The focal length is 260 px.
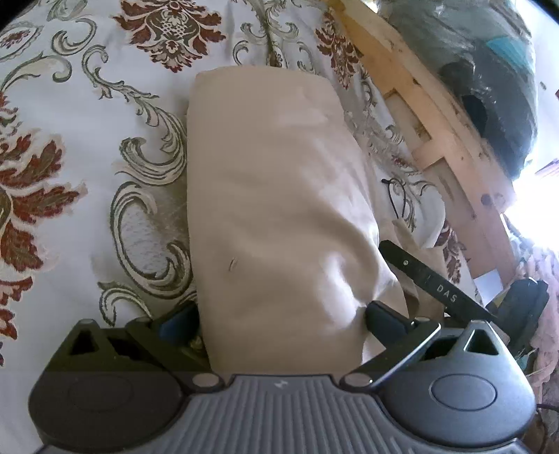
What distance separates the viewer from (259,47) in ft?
1.055

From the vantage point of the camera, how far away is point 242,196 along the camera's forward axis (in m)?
0.136

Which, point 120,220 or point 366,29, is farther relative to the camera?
point 366,29

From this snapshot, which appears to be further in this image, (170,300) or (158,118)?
(158,118)

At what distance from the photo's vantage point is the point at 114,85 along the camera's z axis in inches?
5.87

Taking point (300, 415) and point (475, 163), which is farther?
point (475, 163)

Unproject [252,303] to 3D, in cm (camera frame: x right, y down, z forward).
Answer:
(-1.4, 2.9, 11.8)

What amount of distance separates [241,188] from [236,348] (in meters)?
0.083

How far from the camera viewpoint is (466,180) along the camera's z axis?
16.86 inches

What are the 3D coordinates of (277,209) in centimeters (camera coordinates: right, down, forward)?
(-0.2, -1.7, 13.5)

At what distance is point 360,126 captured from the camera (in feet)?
1.445

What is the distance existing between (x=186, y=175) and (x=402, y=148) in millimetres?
452

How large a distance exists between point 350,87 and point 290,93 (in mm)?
377

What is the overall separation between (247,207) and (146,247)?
6.0 cm

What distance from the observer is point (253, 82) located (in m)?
0.174

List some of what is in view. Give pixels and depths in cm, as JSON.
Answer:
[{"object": "bedspread", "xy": [70, 157], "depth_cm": 10.9}, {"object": "beige garment", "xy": [275, 209], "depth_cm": 13.5}]

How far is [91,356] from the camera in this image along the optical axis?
5.8 cm

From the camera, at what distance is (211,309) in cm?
12.2
